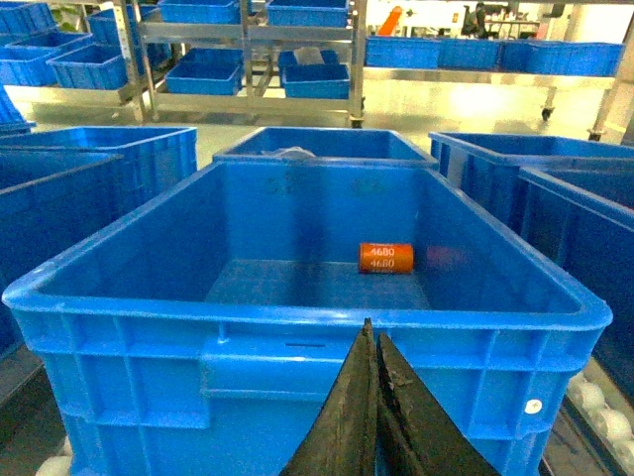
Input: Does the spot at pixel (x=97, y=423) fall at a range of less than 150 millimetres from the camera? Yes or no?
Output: No
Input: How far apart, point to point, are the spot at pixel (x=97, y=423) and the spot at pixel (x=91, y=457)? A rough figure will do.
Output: 39 millimetres
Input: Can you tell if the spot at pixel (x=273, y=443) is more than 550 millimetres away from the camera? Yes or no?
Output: No
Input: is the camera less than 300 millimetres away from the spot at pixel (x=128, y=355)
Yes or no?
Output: Yes
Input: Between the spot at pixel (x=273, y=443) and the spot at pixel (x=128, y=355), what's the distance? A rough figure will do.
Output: 97 millimetres
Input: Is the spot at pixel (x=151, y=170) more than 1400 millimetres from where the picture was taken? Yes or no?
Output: No
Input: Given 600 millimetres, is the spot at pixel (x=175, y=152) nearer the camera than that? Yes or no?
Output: No
